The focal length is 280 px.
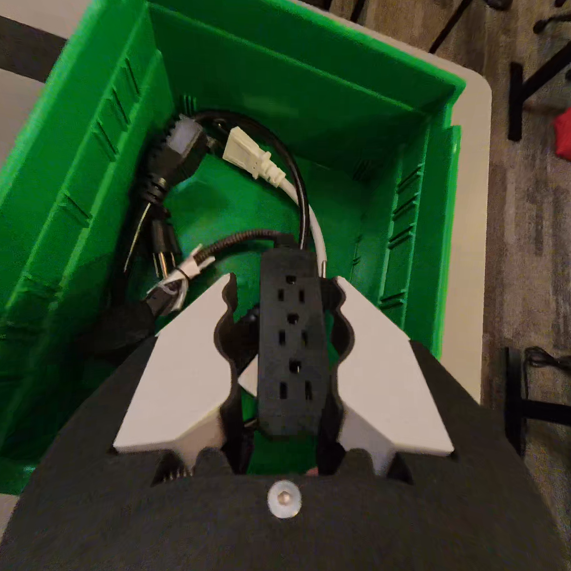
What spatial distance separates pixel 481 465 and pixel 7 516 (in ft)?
0.869

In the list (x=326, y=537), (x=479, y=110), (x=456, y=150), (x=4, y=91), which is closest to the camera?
(x=326, y=537)

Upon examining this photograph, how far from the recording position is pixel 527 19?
206.5 centimetres

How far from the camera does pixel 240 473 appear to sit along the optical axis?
0.547ft

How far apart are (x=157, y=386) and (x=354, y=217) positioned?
0.236 meters

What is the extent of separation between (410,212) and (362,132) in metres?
0.084

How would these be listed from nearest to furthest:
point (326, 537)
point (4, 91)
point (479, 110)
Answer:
point (326, 537) → point (4, 91) → point (479, 110)

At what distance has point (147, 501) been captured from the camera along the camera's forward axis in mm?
46

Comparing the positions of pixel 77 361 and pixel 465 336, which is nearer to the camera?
pixel 77 361

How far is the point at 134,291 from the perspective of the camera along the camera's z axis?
213 mm

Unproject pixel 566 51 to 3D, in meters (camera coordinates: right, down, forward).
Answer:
(1.448, -1.193, 1.563)

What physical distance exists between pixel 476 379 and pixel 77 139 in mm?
344

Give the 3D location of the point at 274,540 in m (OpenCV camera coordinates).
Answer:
(-0.002, 0.041, 0.042)

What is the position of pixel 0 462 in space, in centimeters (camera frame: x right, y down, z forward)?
(-14.4, 9.0, 13.5)

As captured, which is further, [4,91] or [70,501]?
[4,91]

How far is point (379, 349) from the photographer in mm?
88

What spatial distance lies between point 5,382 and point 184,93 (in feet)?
0.754

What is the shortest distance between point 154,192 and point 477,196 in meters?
0.313

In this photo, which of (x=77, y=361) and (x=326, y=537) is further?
(x=77, y=361)

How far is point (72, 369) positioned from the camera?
18.1cm

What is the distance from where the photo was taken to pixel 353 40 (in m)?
0.184

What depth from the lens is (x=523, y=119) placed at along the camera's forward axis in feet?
6.023

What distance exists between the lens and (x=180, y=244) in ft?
0.750
